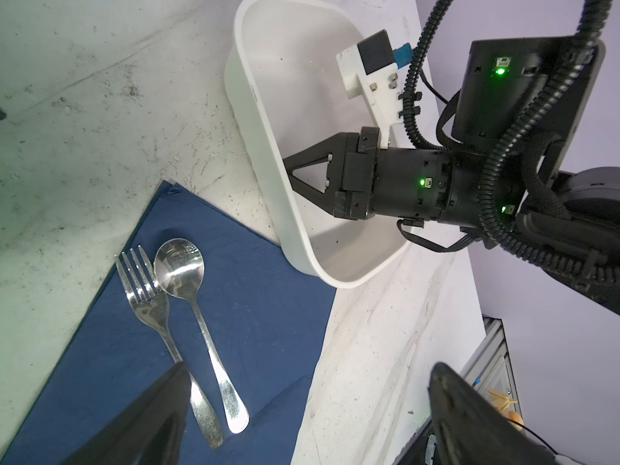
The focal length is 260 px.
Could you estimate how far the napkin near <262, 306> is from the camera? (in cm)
Maybe 25.3 cm.

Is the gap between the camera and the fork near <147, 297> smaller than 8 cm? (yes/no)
No

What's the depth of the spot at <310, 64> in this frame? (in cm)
I'd estimate 30.9 cm.

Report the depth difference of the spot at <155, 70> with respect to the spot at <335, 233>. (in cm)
Around -9.7 cm, I think.

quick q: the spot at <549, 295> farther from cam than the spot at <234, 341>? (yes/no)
Yes

